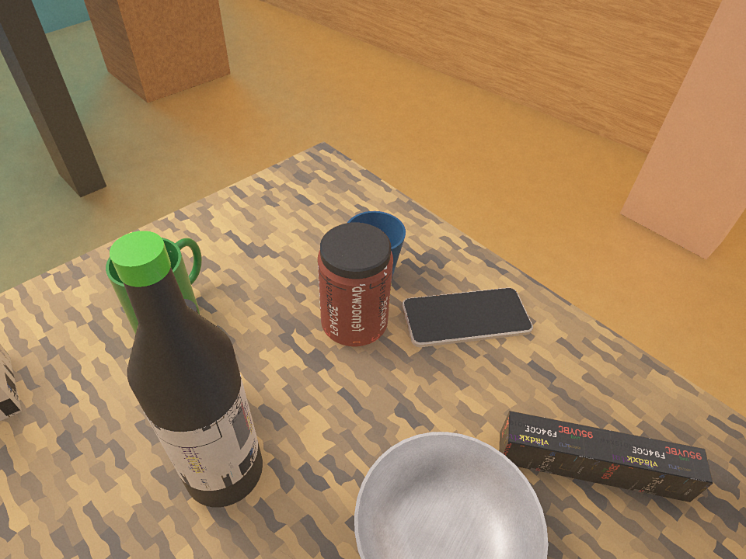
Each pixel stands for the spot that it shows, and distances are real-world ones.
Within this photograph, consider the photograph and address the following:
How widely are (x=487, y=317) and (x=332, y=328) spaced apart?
0.20m

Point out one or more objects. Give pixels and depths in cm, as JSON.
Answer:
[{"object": "phone", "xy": [465, 317], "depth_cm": 66.5}, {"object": "box", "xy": [605, 456], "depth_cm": 50.5}]

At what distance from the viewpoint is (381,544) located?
0.48 meters

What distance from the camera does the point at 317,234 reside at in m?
0.77

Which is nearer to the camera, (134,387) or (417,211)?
(134,387)

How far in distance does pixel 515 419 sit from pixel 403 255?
0.29m

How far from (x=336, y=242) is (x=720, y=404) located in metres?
0.46

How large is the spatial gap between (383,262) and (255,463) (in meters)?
0.23

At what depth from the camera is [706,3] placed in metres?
2.07

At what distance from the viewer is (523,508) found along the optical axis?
0.48 metres

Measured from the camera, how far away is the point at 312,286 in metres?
0.70

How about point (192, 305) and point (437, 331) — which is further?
point (437, 331)

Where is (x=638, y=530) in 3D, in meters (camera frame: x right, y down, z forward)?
(0.249, 0.236, 0.505)

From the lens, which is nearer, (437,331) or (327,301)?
(327,301)

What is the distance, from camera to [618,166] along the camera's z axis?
2456 millimetres

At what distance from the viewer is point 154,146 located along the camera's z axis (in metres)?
2.44

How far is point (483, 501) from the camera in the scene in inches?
20.06

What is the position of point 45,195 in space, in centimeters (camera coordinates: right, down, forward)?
(-132.4, -34.1, 217.6)
